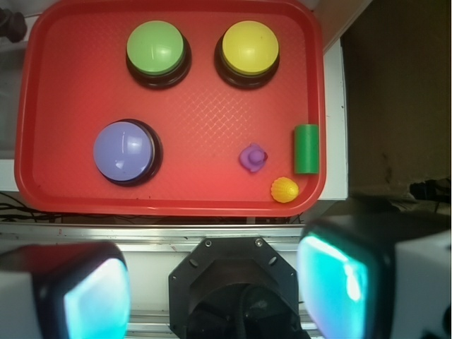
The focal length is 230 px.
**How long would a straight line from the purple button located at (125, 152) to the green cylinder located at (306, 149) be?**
21.9 cm

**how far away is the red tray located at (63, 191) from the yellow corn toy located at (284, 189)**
28.7 cm

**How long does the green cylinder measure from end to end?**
6.1 cm

